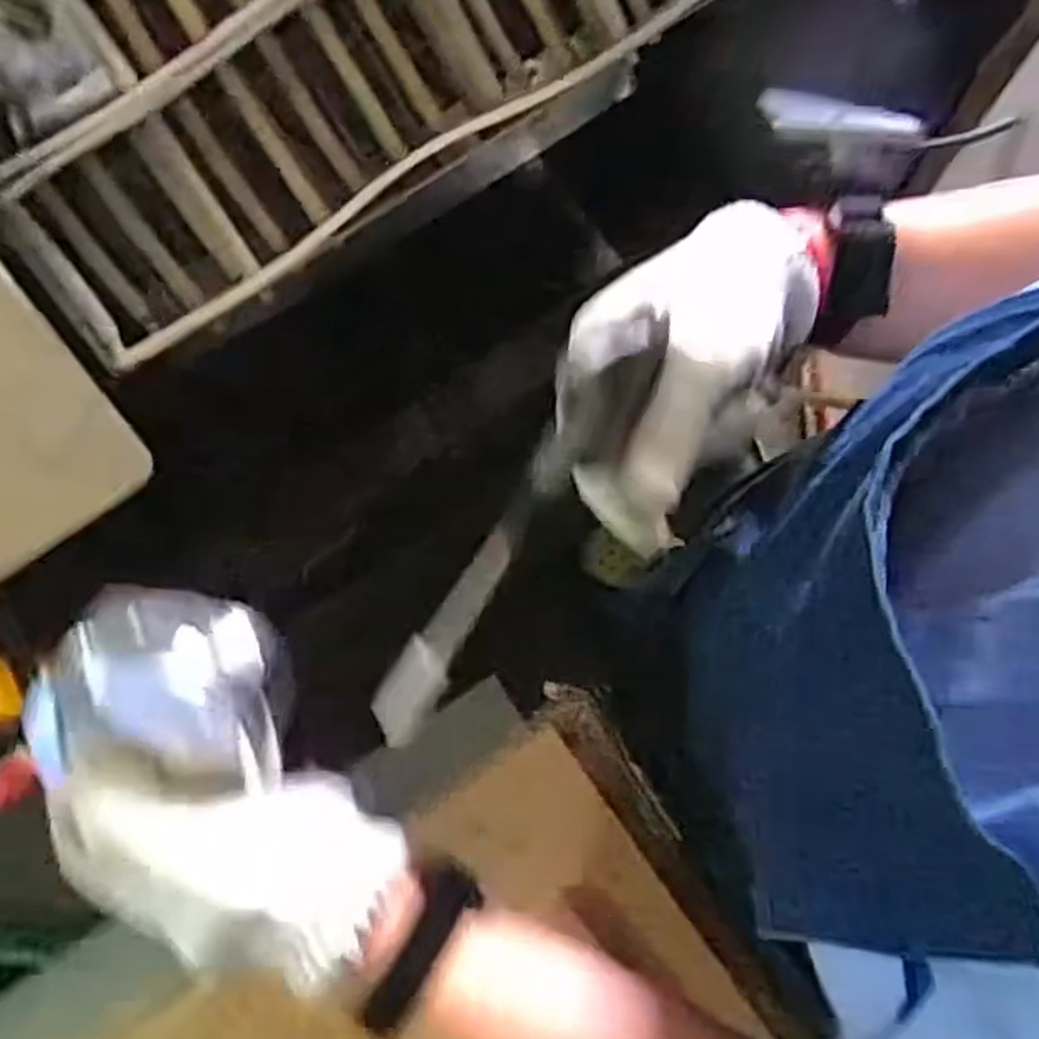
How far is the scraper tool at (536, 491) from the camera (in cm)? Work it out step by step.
Opposite edges: (661, 325), (381, 735)
Physical span parallel to the image plane ~ 17.5 cm
Apparent span = sqrt((661 - 381)**2 + (735 - 325)**2) = 496 px
Focal length ~ 930 px
Distance from the camera = focal length * physical span / apparent span = 930 * 17.5 / 496 = 32.8 cm
